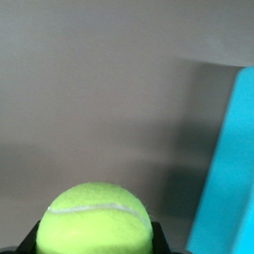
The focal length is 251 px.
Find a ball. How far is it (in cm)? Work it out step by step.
Pixel: (94, 234)
Opposite edges: (36, 239), (152, 239)
Size in pixels = 152 - 36 = 116 px
Physical size ~ 5.9 cm
Depth = focal length * physical size / size in pixels = 251 * 5.9 / 116 = 12.8 cm
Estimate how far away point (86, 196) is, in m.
0.13
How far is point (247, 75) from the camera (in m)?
0.26
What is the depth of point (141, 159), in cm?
29.8
